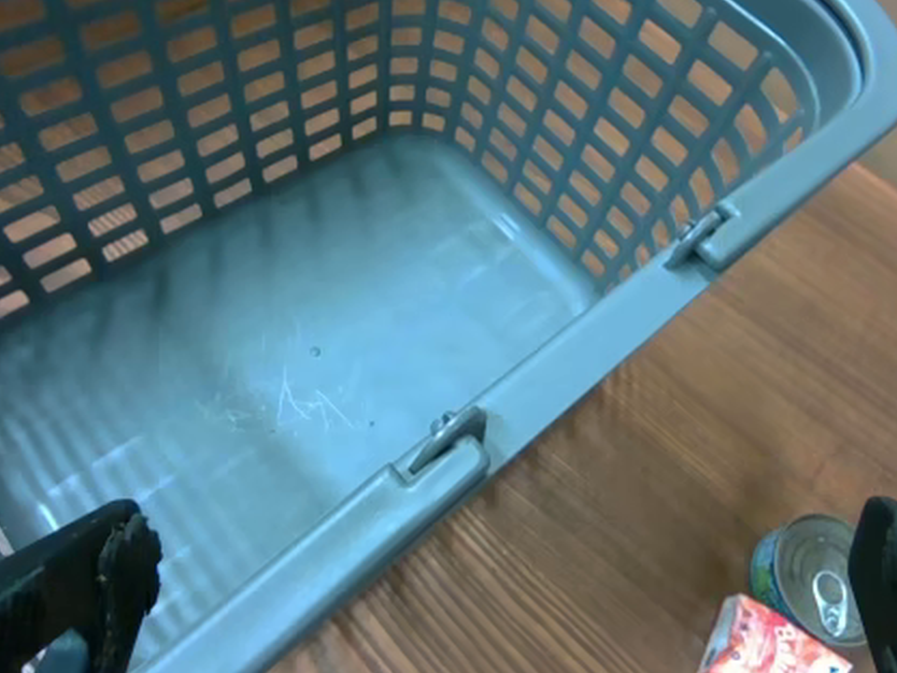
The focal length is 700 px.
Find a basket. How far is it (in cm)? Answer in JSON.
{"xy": [291, 173], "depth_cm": 47.7}
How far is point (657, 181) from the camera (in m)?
0.404
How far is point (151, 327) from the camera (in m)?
0.419
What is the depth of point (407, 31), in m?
0.454
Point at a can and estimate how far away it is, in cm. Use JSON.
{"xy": [801, 588], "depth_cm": 41.0}
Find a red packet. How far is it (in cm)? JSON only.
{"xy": [758, 643], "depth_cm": 38.9}
